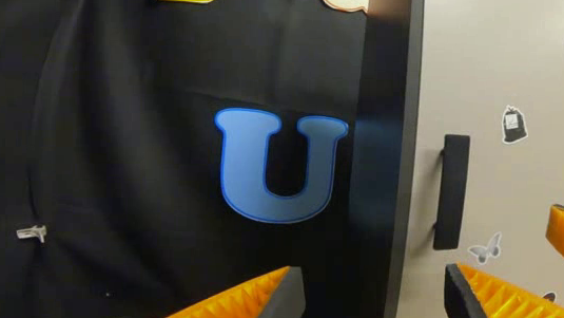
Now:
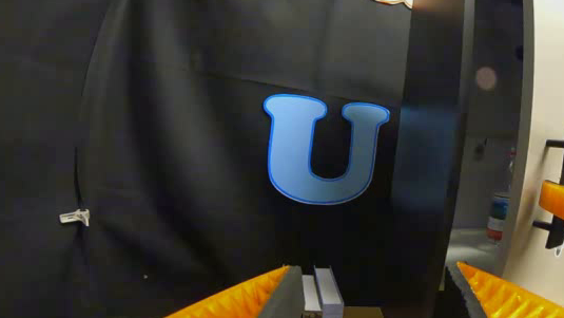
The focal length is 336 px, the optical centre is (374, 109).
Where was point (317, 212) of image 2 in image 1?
[274, 231]
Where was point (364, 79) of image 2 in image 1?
[318, 91]
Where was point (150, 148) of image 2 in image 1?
[103, 164]
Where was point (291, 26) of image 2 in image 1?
[245, 36]
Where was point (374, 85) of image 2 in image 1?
[329, 96]
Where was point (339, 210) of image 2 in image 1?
[296, 229]
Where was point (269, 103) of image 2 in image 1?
[221, 117]
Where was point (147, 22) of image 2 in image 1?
[100, 33]
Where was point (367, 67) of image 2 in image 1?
[322, 77]
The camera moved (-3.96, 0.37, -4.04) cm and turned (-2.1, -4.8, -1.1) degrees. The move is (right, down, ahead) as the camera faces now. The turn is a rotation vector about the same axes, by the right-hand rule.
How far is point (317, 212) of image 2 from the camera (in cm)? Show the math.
Match in image 1: (274, 231)
Lens distortion: too large to triangulate
Depth ≈ 82.2 cm
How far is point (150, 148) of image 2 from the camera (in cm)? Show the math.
Match in image 1: (103, 164)
Lens distortion: too large to triangulate
Depth ≈ 70.5 cm
